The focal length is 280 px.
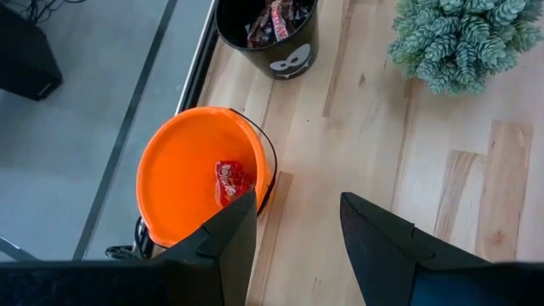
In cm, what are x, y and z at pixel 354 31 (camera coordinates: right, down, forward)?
(12.7, -19.7, 43.7)

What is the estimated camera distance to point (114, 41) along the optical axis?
188.0cm

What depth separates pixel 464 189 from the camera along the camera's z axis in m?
0.344

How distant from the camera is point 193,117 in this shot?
0.336 m

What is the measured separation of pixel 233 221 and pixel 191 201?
13.07 inches

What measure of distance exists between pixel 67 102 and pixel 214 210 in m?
2.048

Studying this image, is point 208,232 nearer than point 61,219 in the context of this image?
Yes

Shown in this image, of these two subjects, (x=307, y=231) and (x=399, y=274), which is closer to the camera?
(x=399, y=274)

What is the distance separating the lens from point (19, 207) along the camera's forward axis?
1.818 meters

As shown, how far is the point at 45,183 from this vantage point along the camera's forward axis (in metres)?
1.791

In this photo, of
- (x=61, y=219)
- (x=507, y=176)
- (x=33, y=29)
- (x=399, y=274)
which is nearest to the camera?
(x=399, y=274)

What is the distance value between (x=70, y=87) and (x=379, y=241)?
2.408 meters

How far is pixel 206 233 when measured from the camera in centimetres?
7.1

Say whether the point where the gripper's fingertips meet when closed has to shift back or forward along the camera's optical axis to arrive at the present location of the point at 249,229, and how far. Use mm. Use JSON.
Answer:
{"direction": "back", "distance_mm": 25}

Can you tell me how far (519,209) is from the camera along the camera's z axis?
32.3cm

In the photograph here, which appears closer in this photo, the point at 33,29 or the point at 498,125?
the point at 498,125

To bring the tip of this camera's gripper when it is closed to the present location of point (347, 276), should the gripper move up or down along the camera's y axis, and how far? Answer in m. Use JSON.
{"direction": "down", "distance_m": 0.142}

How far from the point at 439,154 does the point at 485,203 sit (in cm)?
7.8

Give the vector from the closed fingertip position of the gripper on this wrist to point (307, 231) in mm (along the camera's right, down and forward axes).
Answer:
(37, 89, 283)

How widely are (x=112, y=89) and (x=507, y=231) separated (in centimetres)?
204.5

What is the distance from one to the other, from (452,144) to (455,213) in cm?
9.0

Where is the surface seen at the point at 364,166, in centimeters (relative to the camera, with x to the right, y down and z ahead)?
(12.7, 1.5, 38.9)

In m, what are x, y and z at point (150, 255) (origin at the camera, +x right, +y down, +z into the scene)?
(-0.208, 0.167, 0.458)

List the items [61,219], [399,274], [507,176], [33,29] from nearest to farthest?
[399,274] → [507,176] → [61,219] → [33,29]

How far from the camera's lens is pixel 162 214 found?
1.099 feet

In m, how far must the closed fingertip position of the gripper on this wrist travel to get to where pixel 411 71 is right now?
0.291

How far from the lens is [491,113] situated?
35.3 centimetres
